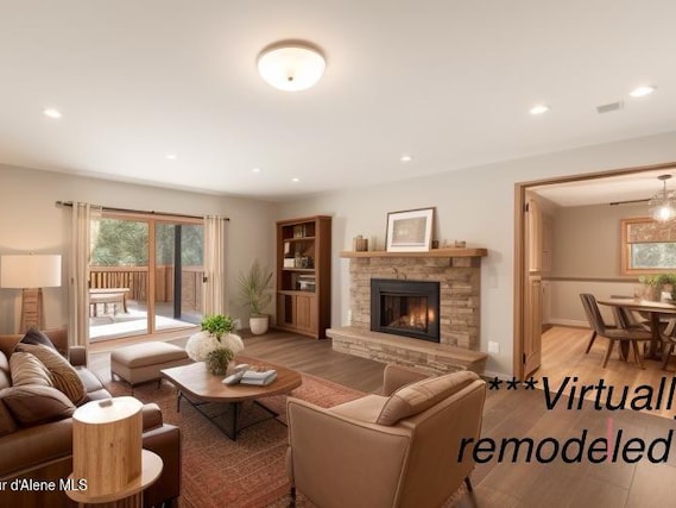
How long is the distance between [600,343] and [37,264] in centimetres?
786

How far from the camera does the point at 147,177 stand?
5.03 metres

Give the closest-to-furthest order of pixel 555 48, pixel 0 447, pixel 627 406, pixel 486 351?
1. pixel 0 447
2. pixel 555 48
3. pixel 627 406
4. pixel 486 351

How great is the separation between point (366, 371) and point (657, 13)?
385 cm

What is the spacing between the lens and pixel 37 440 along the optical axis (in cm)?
159

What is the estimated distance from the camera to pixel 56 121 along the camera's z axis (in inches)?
118

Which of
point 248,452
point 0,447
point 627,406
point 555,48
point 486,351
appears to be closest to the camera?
point 0,447

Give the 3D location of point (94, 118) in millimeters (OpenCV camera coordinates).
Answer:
(-1981, -1104, 2914)

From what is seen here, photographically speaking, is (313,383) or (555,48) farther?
(313,383)

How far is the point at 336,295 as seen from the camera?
19.8ft

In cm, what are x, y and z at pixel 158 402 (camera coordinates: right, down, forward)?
(-167, 139, 334)

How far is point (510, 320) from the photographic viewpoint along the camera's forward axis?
3923 millimetres

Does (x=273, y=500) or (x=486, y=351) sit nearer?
(x=273, y=500)

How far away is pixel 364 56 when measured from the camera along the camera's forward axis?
2.01m

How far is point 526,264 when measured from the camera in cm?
392

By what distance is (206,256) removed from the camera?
6.11 m

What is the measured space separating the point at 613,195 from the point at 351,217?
4726 mm

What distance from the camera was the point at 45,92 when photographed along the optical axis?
2.47 m

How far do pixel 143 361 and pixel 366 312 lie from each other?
9.67 feet

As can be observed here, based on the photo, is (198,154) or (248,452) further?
(198,154)

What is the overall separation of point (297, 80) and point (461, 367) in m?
3.30

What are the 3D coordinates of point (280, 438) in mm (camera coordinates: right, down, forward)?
(-433, 1404, 2709)

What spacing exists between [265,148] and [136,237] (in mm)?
3064
